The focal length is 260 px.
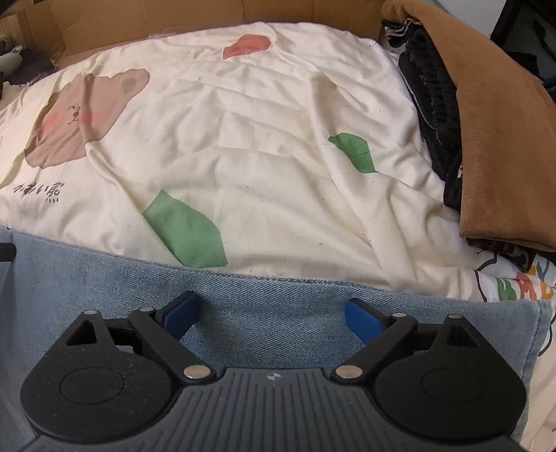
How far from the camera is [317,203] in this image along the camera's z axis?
0.577 feet

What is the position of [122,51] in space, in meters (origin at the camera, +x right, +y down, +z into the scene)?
(-0.256, -0.305, 0.290)

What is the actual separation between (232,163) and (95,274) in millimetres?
130

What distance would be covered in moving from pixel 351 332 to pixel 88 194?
22.5 centimetres

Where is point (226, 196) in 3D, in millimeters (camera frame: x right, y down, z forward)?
(-36, -27, 182)

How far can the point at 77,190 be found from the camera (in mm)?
179

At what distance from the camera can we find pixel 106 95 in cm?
23.2

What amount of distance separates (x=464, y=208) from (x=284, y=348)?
0.142 m

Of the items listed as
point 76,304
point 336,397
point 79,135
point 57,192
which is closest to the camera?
point 336,397

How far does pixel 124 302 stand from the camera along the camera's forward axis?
13.4 centimetres

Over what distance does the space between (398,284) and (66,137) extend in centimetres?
35.0

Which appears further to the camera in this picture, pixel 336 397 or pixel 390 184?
pixel 390 184

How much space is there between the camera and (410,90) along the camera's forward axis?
0.756ft

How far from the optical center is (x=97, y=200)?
0.576 ft

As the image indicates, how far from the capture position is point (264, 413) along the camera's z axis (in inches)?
1.73

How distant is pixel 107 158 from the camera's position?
194 millimetres

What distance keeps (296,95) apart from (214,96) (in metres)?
0.082

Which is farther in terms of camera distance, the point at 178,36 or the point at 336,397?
the point at 178,36

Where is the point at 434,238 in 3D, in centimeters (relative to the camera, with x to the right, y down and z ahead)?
(11.8, 0.3, 16.6)

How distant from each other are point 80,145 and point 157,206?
13.7 centimetres

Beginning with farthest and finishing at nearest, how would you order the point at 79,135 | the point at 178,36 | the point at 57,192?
the point at 178,36, the point at 79,135, the point at 57,192

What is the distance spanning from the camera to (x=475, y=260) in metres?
0.162
